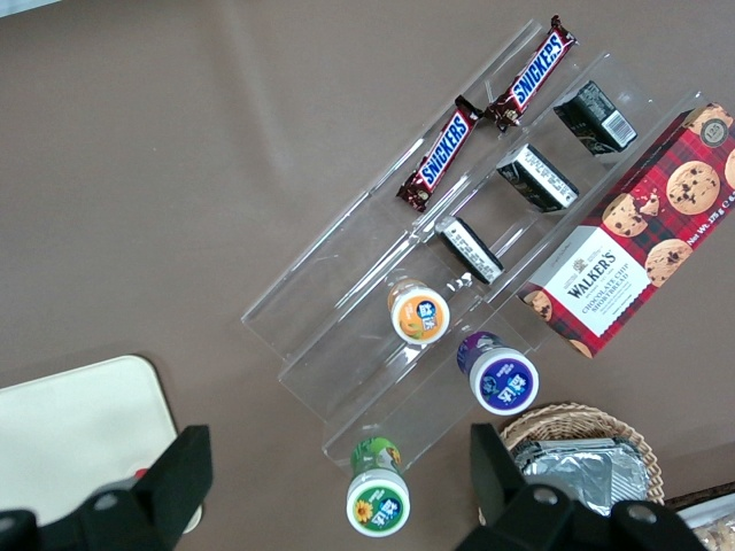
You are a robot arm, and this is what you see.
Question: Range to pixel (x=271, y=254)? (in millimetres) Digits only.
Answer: 577

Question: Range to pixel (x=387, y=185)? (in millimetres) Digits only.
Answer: 570

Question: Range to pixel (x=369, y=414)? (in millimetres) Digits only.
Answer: 583

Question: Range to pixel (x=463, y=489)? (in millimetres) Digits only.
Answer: 622

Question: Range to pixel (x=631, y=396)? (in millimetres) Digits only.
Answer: 617

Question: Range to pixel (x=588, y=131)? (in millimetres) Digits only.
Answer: 455

